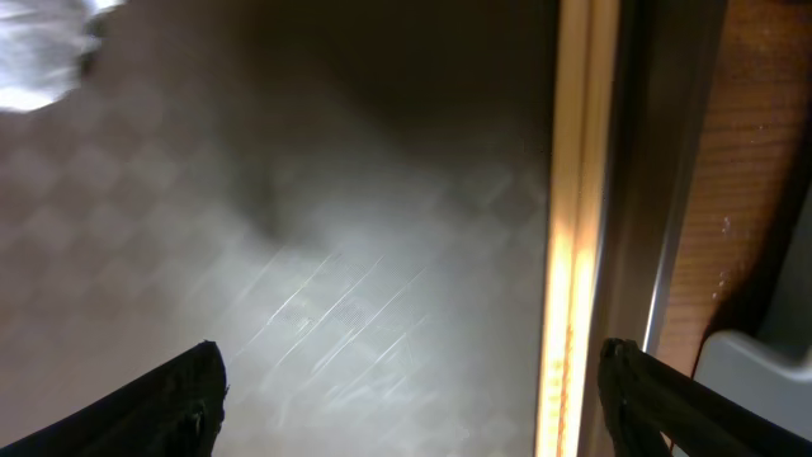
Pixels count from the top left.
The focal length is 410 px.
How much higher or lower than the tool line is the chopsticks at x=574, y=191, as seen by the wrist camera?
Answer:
I'd say 1.1 inches up.
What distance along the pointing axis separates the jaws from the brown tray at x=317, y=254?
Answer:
Looks like 1.8 inches.
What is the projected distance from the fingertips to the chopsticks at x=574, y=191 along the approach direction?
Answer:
The chopsticks at x=574, y=191: 2.0 inches.
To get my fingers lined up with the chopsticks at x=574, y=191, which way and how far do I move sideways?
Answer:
2.1 inches right, roughly.
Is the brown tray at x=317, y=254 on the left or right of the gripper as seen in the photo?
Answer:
The brown tray at x=317, y=254? left.
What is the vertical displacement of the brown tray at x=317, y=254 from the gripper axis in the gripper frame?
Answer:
Looks like 0.3 inches up.
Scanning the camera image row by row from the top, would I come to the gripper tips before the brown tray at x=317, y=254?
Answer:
No.
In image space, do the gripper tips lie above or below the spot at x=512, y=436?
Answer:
In the picture, the gripper tips are above the spot at x=512, y=436.
